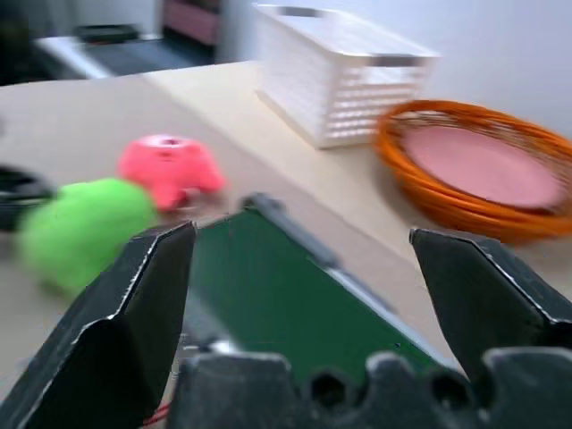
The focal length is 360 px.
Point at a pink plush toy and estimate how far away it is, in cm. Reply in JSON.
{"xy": [172, 165], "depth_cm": 32.3}
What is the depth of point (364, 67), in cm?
43.0
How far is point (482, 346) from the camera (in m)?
0.072
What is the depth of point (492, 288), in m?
0.068
